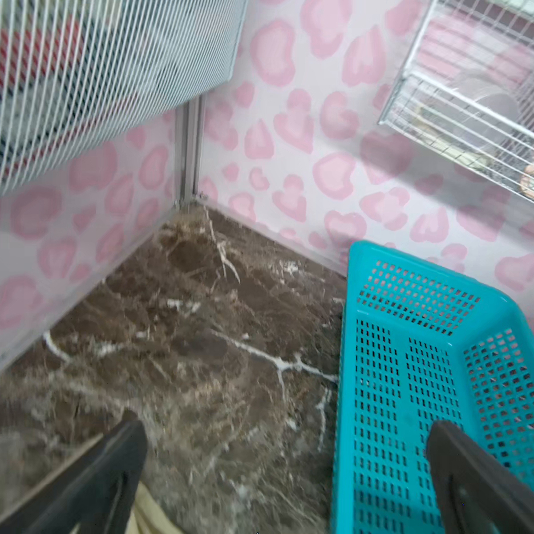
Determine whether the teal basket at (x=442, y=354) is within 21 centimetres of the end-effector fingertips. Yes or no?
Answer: no
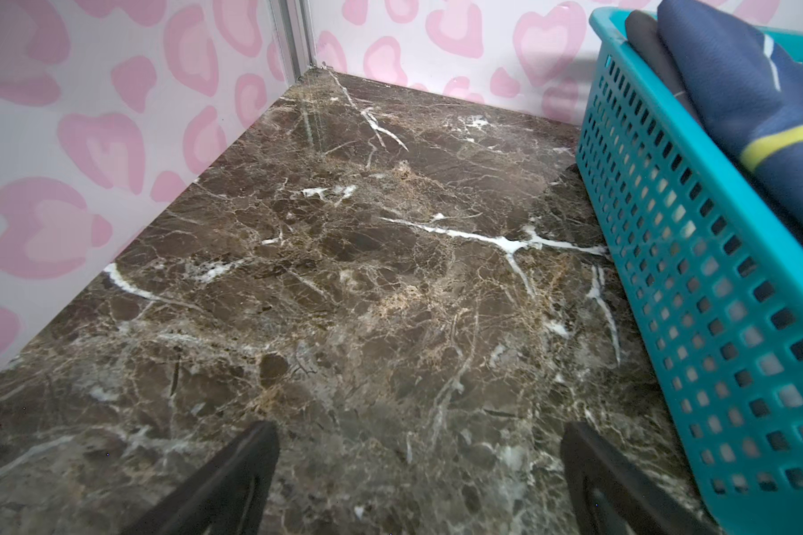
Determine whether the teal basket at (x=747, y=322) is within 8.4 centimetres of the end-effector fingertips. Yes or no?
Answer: no
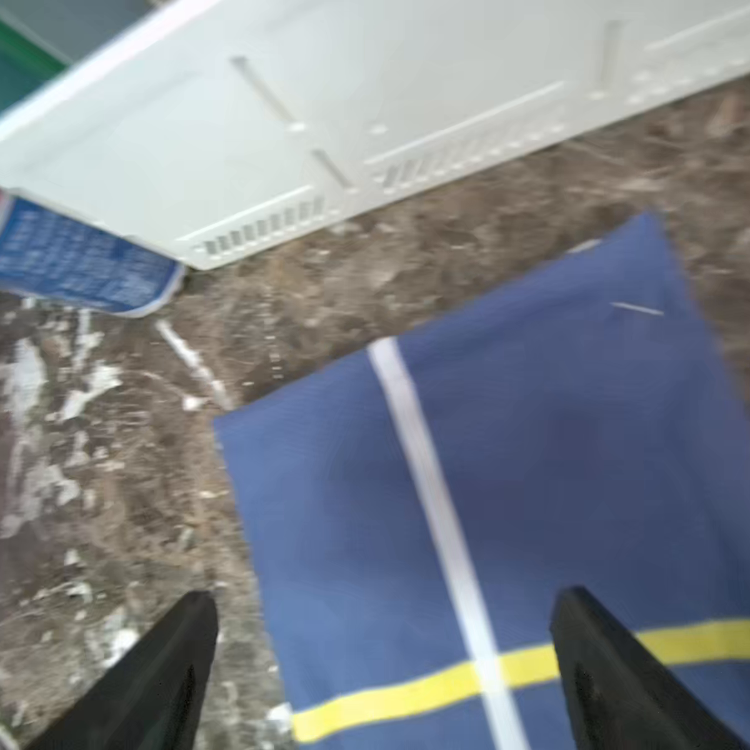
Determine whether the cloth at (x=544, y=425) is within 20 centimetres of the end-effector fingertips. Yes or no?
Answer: yes
